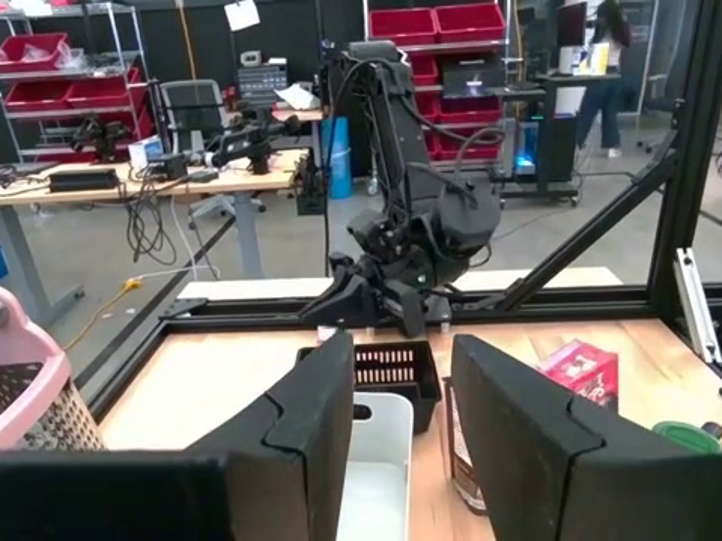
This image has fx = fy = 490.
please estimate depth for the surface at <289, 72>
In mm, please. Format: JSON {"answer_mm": 4323}
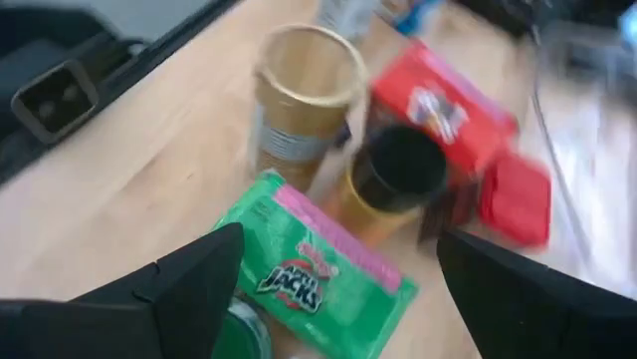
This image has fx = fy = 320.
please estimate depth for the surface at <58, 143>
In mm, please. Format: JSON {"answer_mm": 226}
